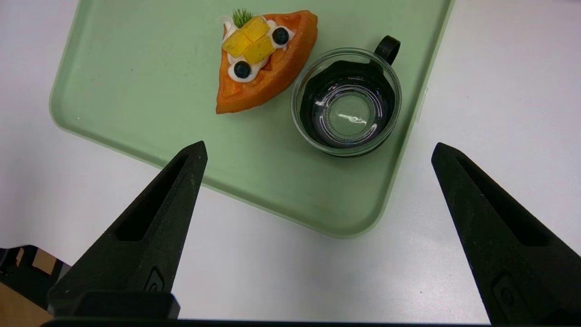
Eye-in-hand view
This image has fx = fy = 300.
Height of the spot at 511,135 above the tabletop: 0.0 inches.
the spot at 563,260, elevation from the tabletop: 6.8 inches.
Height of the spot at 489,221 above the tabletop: 6.4 inches.
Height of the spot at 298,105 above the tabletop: 1.8 inches.
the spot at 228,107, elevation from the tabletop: 1.2 inches.
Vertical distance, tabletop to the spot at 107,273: 8.0 inches.
